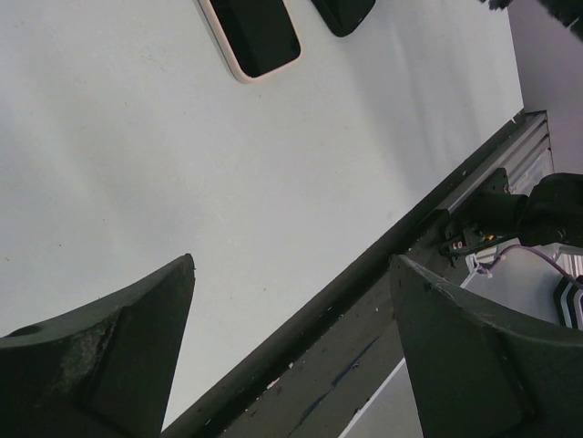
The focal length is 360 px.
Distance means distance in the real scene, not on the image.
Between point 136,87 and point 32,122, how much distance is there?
0.230ft

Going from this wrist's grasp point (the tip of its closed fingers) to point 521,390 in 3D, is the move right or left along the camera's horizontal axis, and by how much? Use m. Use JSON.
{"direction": "right", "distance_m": 0.042}

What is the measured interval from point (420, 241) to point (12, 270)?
422 mm

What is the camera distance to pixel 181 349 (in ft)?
0.944

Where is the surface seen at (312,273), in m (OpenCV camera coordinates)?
(0.019, 0.053, 0.366)

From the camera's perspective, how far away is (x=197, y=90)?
28.2 centimetres

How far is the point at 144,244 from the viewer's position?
0.870 ft

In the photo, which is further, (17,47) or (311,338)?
(311,338)

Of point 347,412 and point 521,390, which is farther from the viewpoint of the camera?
point 347,412

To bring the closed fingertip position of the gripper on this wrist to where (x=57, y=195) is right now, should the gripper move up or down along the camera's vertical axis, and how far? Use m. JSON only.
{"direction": "up", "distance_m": 0.035}

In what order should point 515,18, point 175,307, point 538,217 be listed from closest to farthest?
point 175,307
point 538,217
point 515,18

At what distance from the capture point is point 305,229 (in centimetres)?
35.7

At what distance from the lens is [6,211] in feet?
0.708

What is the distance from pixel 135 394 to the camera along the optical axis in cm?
9.6

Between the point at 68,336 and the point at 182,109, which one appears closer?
the point at 68,336

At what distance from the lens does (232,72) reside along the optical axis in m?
0.298

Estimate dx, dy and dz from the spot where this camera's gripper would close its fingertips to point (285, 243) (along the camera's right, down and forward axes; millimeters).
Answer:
(-7, 3, 194)

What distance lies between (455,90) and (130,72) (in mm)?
433

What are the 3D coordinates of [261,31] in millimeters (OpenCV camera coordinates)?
(-28, -162, 302)

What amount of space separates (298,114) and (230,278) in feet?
0.548

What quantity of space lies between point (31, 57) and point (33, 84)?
16mm

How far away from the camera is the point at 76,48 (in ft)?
0.762

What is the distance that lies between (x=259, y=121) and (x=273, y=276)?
0.142 meters

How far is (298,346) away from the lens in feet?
1.192

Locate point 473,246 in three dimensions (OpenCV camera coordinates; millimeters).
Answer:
(266, 37, 527)

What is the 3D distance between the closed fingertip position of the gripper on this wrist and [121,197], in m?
0.165

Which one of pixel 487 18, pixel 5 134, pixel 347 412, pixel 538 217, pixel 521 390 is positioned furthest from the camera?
pixel 487 18
